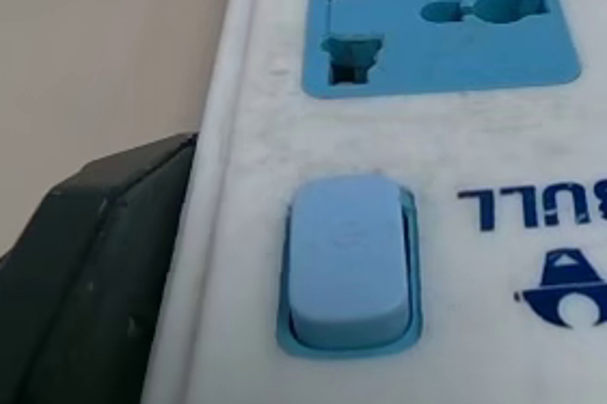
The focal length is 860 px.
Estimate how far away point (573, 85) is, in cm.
9.6
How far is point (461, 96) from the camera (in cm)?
9.6
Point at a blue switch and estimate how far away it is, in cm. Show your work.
Location: (348, 292)
Edge pixels: (284, 266), (415, 266)
Size in pixels = 415 - 284 = 131 px
Real size ≈ 1.1 cm
Depth = focal length * real size / size in pixels = 860 * 1.1 / 131 = 7.2 cm
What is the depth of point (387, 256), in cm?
7.5
